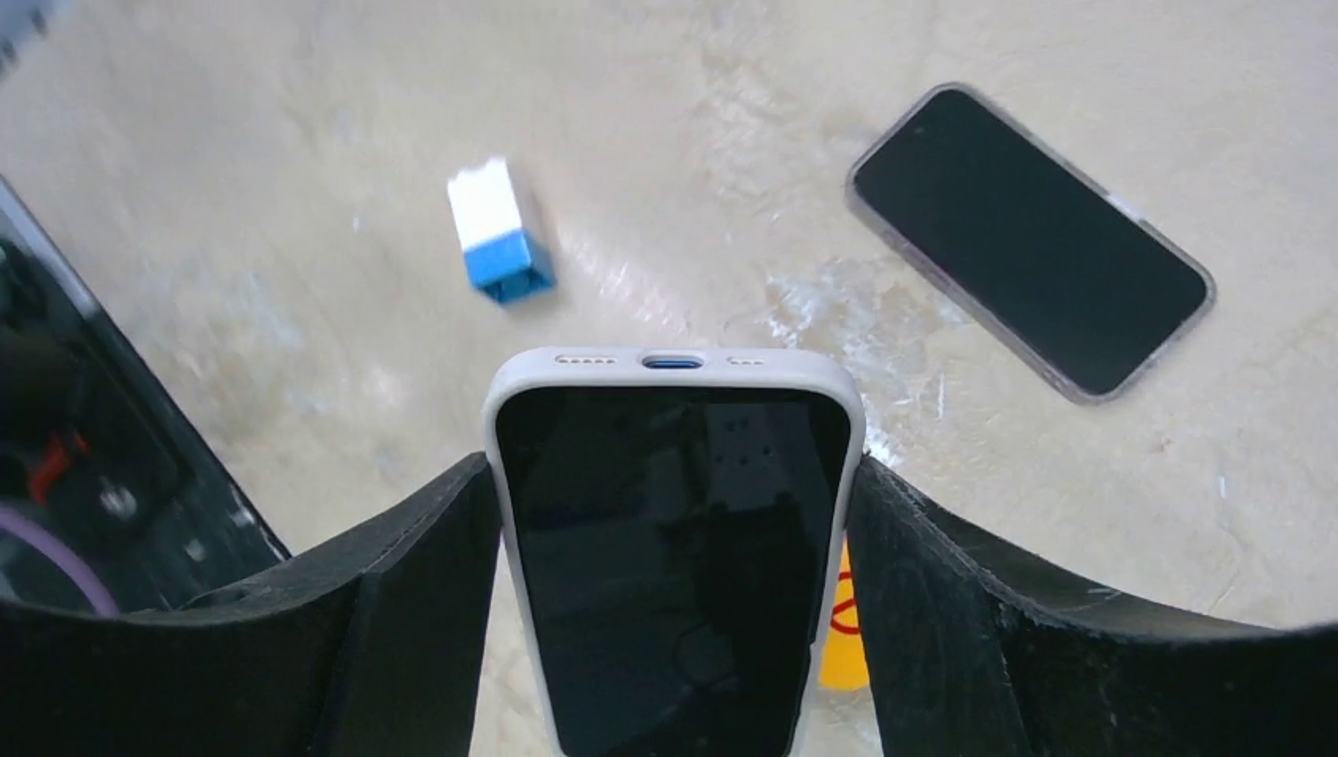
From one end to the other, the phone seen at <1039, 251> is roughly 0.148 metres.
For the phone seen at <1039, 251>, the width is 0.078 metres.
